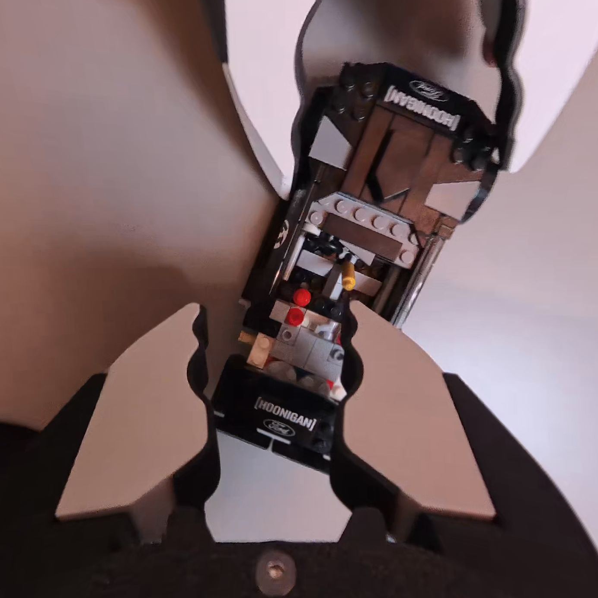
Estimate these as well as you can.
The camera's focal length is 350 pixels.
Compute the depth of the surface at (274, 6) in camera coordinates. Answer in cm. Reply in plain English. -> Along the camera's viewing axis, the surface at (274, 6) is 10.4 cm out.
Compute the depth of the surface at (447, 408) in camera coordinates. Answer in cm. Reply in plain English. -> Along the camera's viewing axis, the surface at (447, 408) is 8.2 cm out.
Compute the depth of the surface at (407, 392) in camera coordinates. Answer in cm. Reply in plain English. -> Along the camera's viewing axis, the surface at (407, 392) is 8.6 cm out.
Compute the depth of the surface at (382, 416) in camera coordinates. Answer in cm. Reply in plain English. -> Along the camera's viewing axis, the surface at (382, 416) is 7.9 cm out.
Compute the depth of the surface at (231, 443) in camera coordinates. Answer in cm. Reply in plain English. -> Along the camera's viewing axis, the surface at (231, 443) is 18.0 cm out.
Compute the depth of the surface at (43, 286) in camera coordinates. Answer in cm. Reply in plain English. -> Along the camera's viewing axis, the surface at (43, 286) is 16.9 cm out.
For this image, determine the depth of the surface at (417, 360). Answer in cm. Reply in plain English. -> In camera coordinates, the surface at (417, 360) has a depth of 9.8 cm.
